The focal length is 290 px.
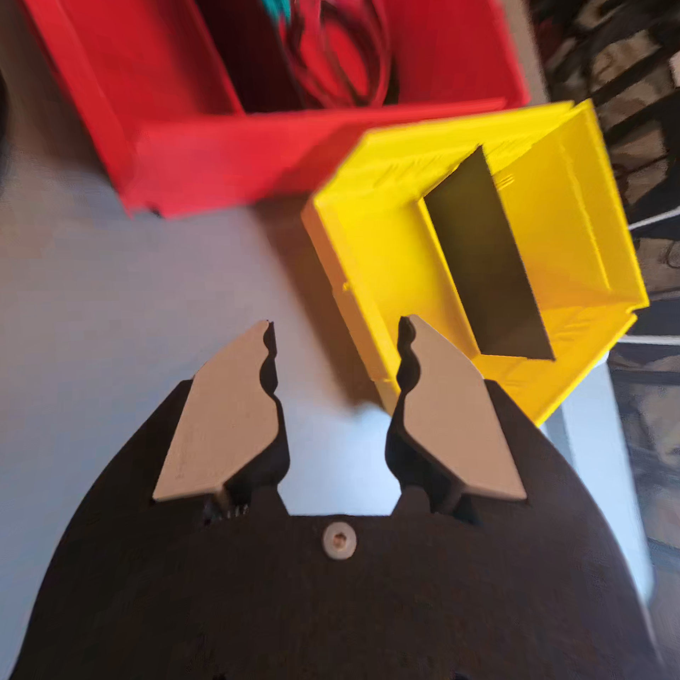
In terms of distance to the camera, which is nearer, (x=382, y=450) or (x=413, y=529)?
(x=413, y=529)

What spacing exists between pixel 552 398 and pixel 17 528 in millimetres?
349

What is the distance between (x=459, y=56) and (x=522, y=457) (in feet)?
1.06

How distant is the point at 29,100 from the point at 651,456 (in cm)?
270.8

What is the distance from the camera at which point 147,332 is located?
18.9cm

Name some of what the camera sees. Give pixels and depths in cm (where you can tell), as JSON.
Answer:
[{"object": "yellow bin", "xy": [551, 228], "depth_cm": 32.2}, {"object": "coiled red cord", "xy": [349, 55]}, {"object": "dark divider", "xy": [485, 257], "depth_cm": 26.7}, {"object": "red bin", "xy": [294, 158], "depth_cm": 17.5}]

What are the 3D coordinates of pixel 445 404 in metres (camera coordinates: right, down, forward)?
(0.030, 0.018, 0.082)

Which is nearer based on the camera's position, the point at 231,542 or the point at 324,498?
the point at 231,542

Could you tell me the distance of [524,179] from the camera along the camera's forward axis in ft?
1.07

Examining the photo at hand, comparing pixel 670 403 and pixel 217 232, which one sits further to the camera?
pixel 670 403

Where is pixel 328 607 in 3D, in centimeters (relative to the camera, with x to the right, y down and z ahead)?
(-0.2, 3.9, 4.2)

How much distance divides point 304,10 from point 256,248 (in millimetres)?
191

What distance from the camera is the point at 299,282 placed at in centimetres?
23.8

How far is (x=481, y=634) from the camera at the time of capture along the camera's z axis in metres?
0.04

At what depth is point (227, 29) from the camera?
0.642 ft

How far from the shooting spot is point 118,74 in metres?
0.19

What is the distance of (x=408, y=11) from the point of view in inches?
10.19

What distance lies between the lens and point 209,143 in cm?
13.0
